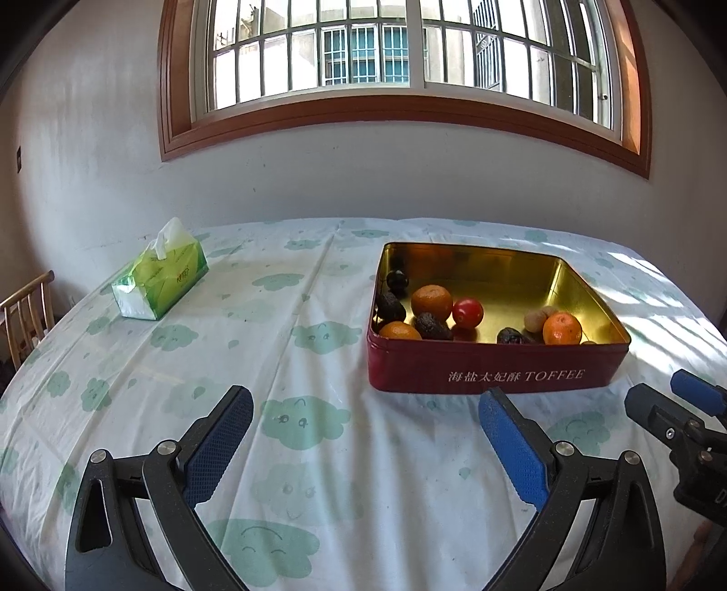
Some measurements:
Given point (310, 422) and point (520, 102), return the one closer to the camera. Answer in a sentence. Comparing point (310, 422) and point (520, 102), the smaller distance from the camera belongs to point (310, 422).
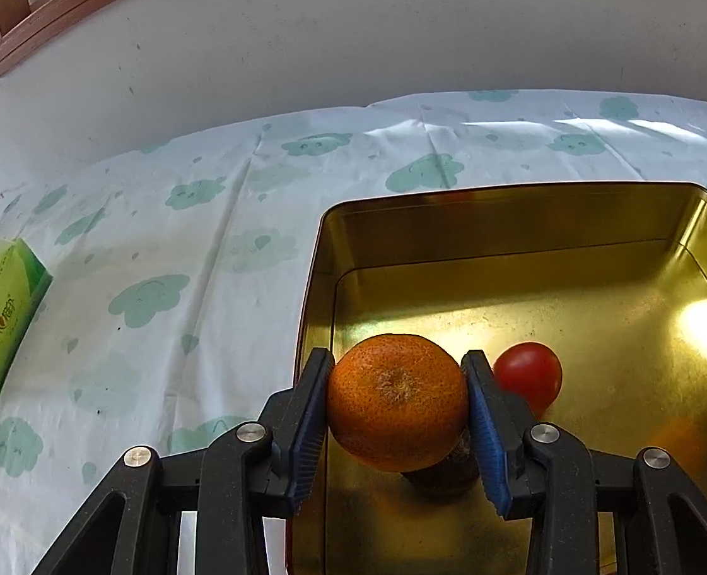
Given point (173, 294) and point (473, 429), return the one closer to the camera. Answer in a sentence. Comparing point (173, 294) and point (473, 429), the smaller distance from the camera belongs to point (473, 429).
